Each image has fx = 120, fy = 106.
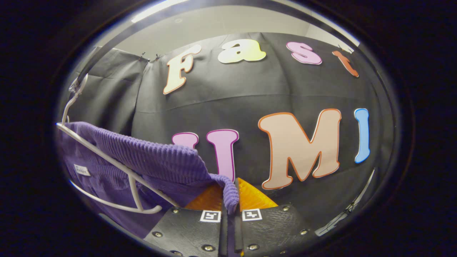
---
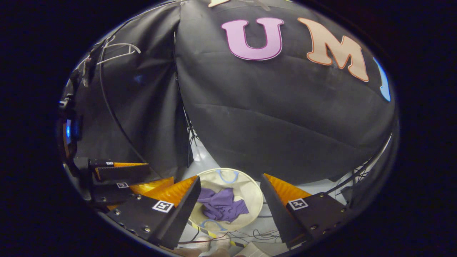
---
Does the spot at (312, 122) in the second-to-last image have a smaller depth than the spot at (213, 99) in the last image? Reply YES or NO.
YES
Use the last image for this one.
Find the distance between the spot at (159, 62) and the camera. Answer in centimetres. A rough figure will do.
43
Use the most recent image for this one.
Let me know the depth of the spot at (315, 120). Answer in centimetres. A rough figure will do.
42
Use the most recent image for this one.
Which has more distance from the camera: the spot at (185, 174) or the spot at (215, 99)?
spot at (185, 174)
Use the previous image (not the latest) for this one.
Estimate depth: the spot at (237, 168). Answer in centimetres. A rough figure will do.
38
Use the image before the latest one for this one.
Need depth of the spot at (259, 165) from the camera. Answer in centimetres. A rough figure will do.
36
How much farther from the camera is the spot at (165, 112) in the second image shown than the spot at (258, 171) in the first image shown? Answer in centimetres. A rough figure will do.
25
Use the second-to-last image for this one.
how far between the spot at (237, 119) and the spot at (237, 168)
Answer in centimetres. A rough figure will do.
20
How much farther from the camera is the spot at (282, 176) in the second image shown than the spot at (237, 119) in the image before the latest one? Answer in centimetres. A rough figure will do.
36
